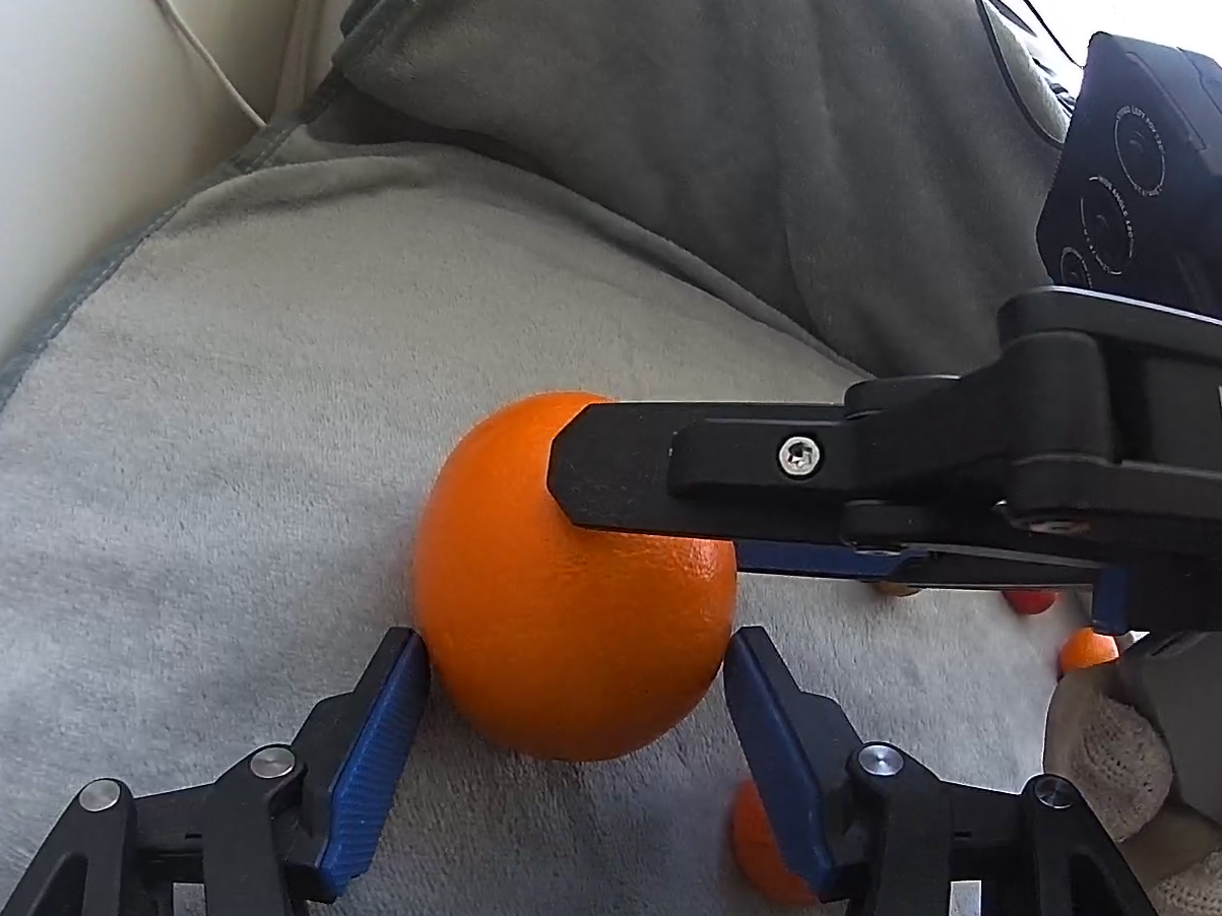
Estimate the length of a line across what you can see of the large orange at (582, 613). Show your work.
Real size ≈ 6.3 cm
Edges: (450, 453), (675, 725)
Apparent size = √((675 − 450)² + (725 − 453)²) = 353 px
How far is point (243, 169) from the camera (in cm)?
19.1
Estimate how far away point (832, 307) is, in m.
0.28
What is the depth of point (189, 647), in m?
0.11
